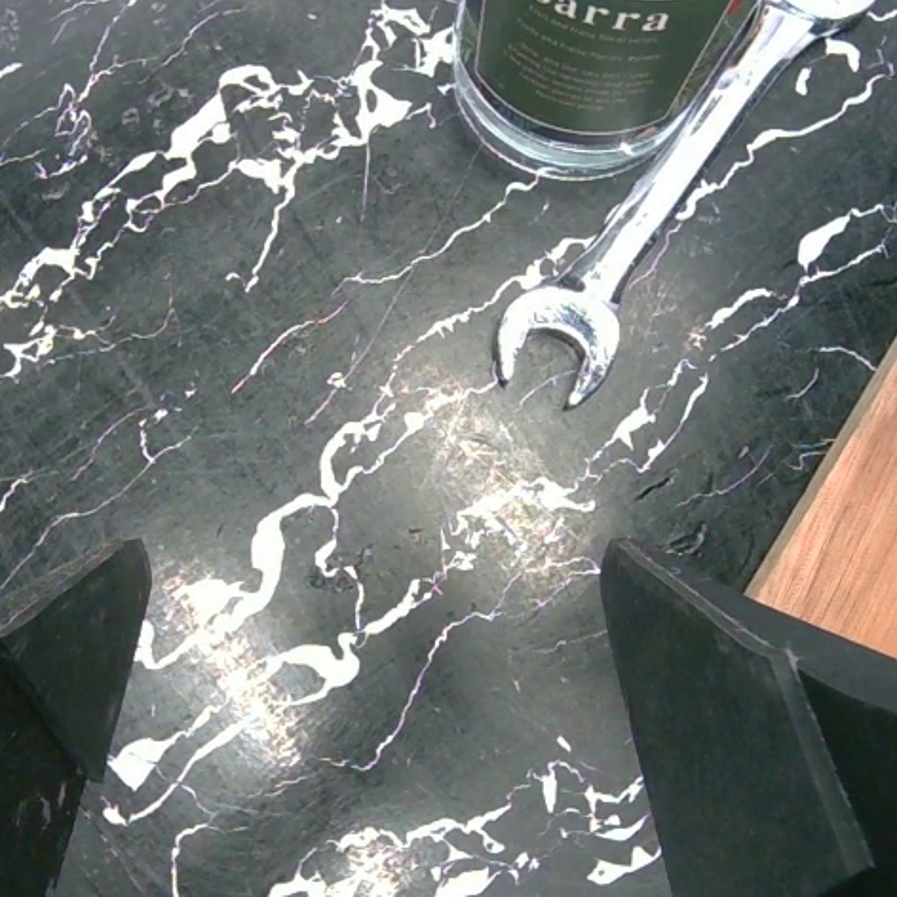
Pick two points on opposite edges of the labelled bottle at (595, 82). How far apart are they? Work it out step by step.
True size ~ 8.5 cm
Edge pixels: (455, 82), (707, 82)
Size in the image = 707 - 455 = 252 px
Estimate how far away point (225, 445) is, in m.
0.302
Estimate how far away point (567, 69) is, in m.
0.241
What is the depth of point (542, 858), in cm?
28.2
